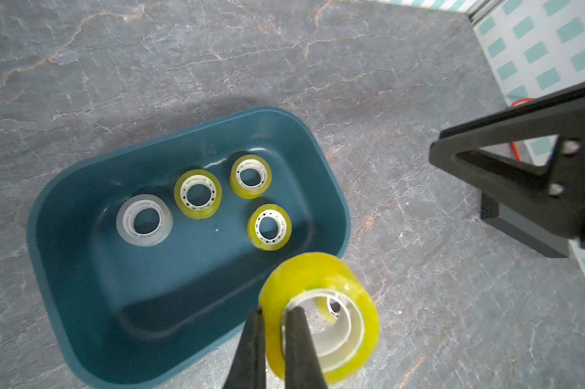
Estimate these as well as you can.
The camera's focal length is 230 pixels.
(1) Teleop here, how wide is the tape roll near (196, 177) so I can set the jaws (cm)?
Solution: About 4.8 cm across.
